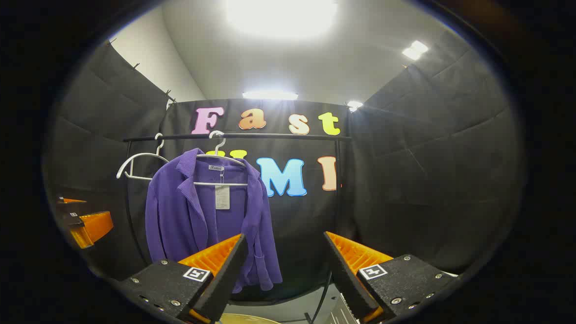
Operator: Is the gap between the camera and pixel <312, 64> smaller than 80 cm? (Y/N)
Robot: N
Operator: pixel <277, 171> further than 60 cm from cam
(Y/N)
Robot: Y
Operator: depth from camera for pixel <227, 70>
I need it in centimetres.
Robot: 204.1 cm
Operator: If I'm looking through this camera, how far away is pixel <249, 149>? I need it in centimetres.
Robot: 110.1 cm
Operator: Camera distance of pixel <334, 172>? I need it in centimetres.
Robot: 109.1 cm
